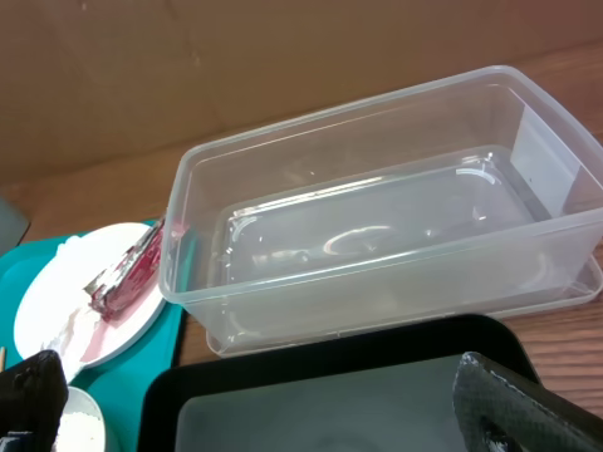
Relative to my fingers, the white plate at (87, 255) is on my left.
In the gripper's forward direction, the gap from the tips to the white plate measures 35.8 cm.
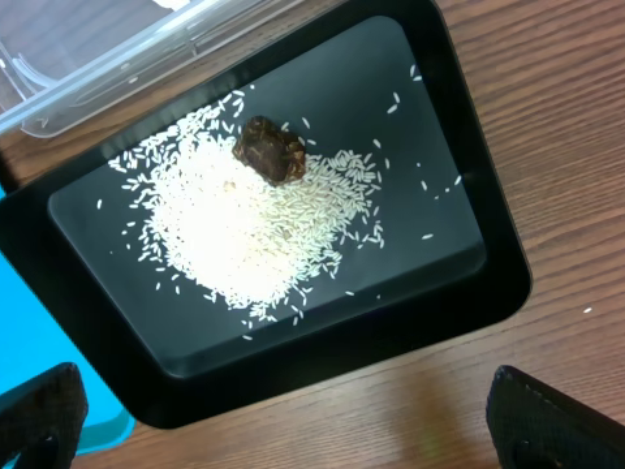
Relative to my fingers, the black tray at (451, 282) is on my right.
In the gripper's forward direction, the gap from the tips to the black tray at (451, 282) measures 16.5 cm.
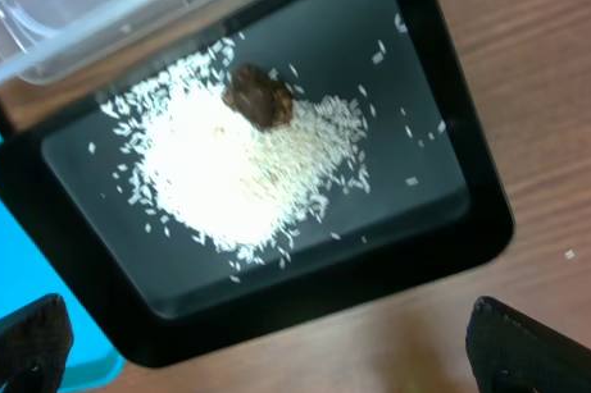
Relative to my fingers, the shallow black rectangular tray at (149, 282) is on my left.
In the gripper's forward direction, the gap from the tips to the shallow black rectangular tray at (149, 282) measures 18.0 cm.
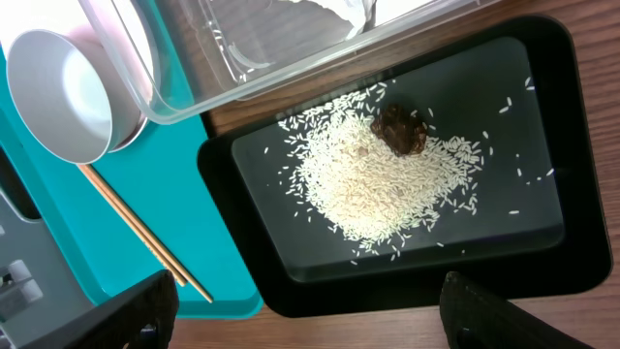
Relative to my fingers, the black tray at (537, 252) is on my right.
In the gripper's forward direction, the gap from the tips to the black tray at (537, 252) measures 13.0 cm.
